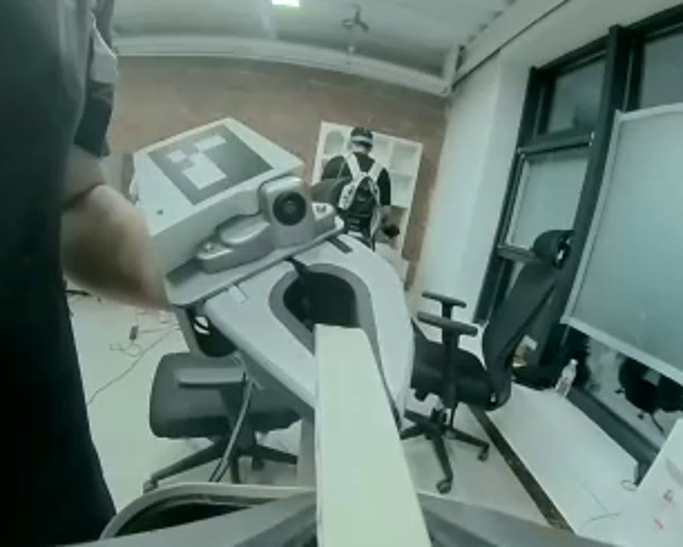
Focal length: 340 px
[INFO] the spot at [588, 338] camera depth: 1.620 meters
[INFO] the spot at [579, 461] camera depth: 1.059 meters
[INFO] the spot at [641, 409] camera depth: 1.256 meters
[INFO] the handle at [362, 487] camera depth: 0.077 meters
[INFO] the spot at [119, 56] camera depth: 2.910 meters
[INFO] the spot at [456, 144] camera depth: 3.048 meters
